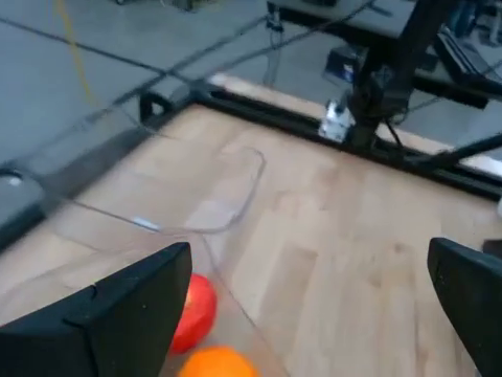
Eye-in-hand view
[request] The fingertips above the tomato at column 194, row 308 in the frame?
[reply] Yes
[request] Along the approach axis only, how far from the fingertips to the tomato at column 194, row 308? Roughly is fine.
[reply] 15 cm
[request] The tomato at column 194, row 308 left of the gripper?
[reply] Yes
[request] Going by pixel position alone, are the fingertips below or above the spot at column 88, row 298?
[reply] Above
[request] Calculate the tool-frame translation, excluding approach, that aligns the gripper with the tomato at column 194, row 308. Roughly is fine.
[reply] Left 8 cm / down 14 cm
